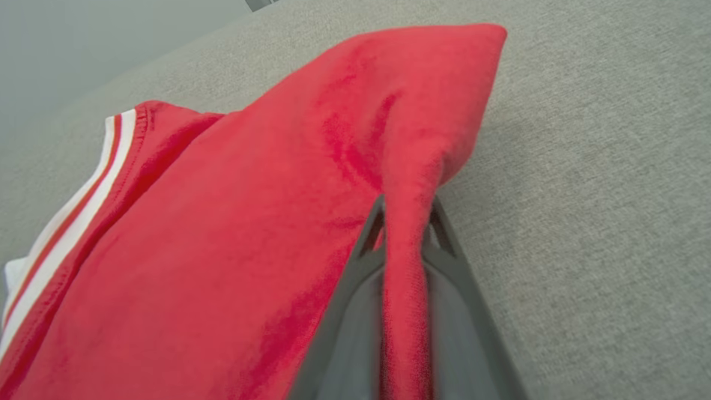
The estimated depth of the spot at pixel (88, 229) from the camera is 18.8 cm.
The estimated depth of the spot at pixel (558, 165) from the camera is 13.8 cm.
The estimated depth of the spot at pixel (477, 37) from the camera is 11.7 cm.
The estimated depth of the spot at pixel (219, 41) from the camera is 31.2 cm.
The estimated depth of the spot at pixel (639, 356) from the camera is 10.2 cm.
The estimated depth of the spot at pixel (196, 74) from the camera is 28.5 cm.
